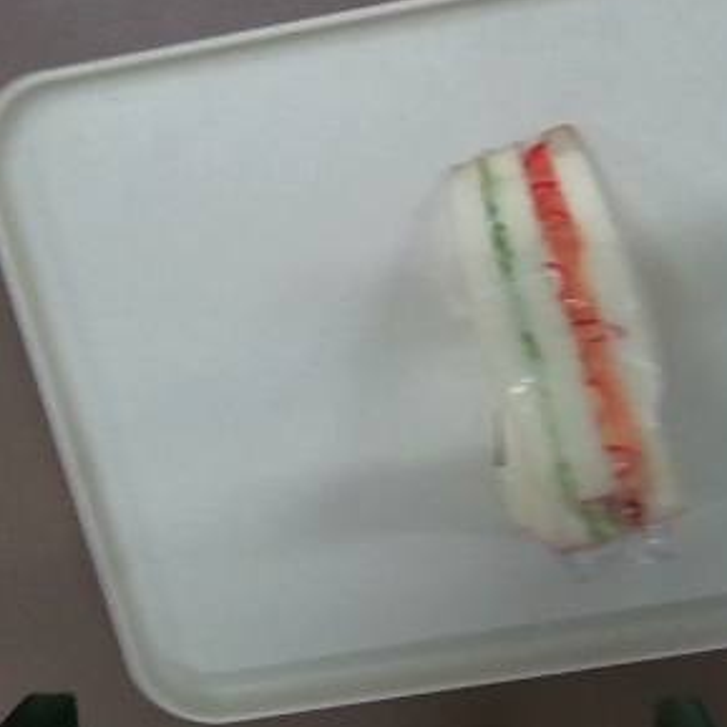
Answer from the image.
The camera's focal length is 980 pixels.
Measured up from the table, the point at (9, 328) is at 0.00 m.
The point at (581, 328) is 0.06 m above the table.
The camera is 0.36 m above the table.
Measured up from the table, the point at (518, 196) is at 0.02 m.
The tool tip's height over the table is 0.22 m.
